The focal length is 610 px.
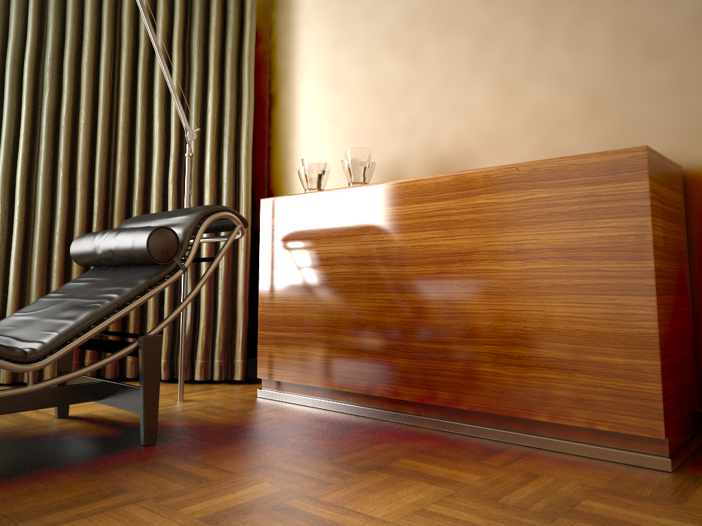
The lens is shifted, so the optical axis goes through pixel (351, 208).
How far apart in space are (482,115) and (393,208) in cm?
63

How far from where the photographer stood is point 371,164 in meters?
2.60

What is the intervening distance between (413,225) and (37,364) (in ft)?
4.23

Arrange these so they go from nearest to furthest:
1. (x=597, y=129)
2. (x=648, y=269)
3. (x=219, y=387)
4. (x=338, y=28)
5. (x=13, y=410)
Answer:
(x=648, y=269)
(x=13, y=410)
(x=597, y=129)
(x=219, y=387)
(x=338, y=28)

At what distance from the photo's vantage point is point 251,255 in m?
3.41

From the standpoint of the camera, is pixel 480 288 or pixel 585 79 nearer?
pixel 480 288

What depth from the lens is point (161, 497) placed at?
4.71 feet

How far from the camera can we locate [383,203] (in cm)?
234

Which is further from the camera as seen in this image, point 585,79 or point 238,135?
point 238,135

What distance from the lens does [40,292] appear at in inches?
120

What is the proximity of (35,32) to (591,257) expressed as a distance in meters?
3.00

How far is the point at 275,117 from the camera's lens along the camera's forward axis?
11.4 ft

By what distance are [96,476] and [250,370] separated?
1741 millimetres

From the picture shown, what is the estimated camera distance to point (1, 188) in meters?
3.11

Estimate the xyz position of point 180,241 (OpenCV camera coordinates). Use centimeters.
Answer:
(-60, 12, 212)

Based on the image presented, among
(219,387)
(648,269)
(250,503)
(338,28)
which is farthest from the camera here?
(338,28)

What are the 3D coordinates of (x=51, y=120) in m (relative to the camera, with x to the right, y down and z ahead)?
(-1.58, -0.47, 3.19)

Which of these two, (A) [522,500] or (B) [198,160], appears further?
(B) [198,160]

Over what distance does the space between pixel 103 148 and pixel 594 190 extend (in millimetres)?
2491

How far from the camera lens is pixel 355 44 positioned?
312 centimetres

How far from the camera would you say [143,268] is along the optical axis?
6.96ft

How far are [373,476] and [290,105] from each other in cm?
225

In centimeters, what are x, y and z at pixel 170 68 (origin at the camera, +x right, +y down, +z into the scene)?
(-101, -78, 337)
